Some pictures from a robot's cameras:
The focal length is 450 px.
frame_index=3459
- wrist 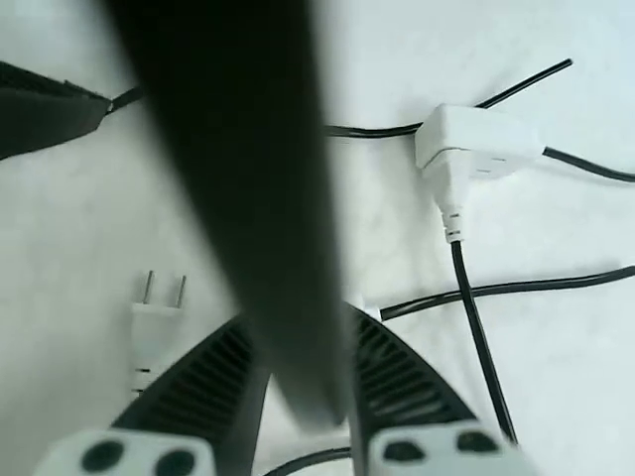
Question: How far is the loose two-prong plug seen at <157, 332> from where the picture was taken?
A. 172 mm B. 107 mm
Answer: A

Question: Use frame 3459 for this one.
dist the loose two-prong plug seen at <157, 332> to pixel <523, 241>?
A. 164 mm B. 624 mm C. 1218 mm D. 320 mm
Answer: A

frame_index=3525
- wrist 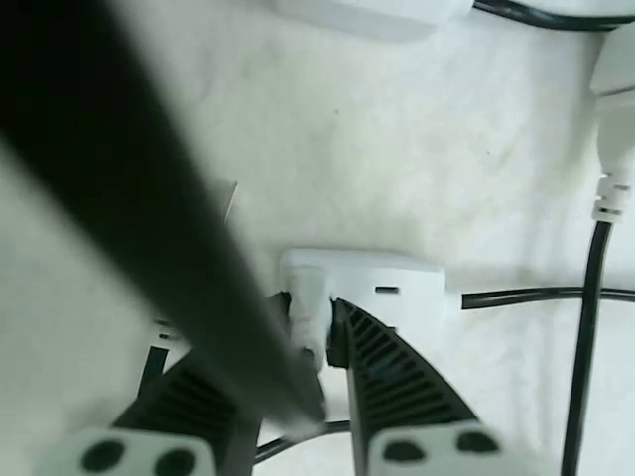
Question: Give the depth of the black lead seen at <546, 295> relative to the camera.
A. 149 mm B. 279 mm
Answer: A

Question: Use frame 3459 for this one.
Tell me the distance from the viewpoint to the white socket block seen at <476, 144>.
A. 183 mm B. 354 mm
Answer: A

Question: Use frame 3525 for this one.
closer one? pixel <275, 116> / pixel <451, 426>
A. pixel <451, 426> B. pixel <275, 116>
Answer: A

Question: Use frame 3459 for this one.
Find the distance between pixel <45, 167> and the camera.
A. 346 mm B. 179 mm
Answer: B

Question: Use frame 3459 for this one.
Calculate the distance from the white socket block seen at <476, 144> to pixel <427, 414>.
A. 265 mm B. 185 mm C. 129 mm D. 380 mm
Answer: C

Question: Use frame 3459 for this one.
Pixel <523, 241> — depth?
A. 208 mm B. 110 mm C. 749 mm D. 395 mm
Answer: A

